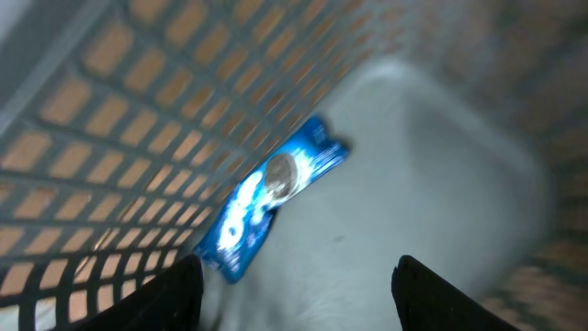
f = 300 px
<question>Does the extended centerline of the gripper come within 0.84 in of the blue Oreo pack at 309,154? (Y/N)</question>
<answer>N.</answer>
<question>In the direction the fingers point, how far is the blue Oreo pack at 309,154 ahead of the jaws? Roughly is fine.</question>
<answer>8 in.</answer>
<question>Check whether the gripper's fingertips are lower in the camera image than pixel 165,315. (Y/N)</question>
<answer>N.</answer>
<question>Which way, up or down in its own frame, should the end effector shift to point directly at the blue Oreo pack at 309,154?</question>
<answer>Down.</answer>
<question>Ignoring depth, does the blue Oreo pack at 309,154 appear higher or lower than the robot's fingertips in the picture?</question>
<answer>Higher.</answer>
